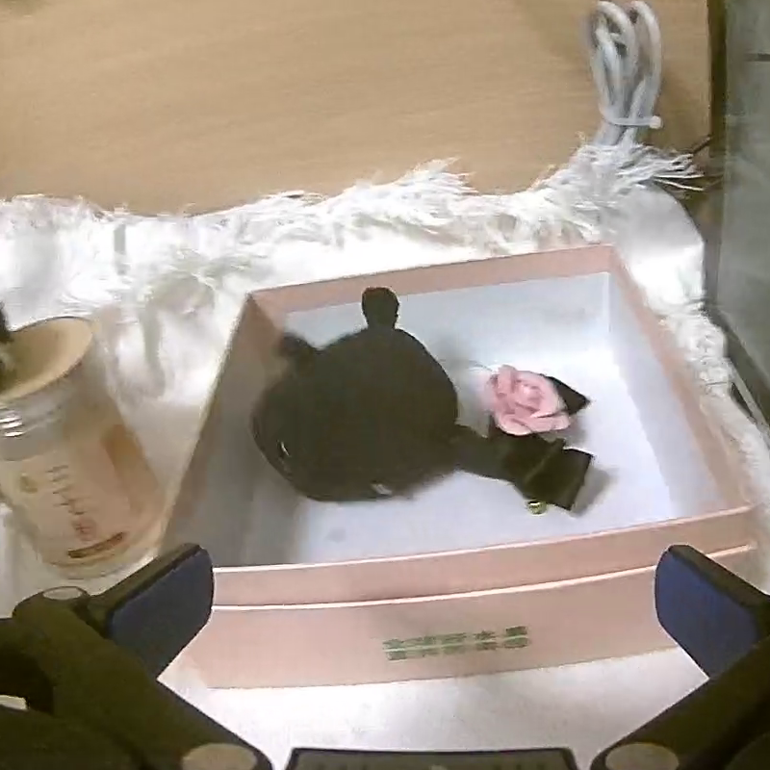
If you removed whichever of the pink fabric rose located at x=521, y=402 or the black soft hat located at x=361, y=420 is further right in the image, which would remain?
the black soft hat
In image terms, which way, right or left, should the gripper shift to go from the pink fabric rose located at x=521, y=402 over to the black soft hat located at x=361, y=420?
left
